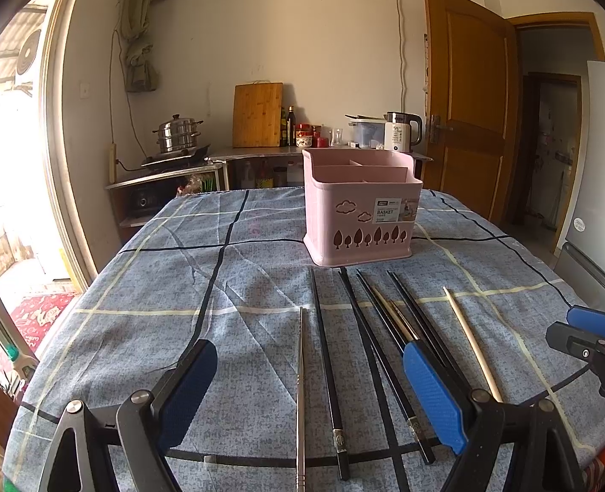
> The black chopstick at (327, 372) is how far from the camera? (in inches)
7.5 inches
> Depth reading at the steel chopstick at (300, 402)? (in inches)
6.6 inches
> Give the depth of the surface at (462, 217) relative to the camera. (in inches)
19.8 inches
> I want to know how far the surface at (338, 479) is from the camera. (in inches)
4.4 inches
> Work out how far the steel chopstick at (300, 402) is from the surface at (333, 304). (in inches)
4.7 inches
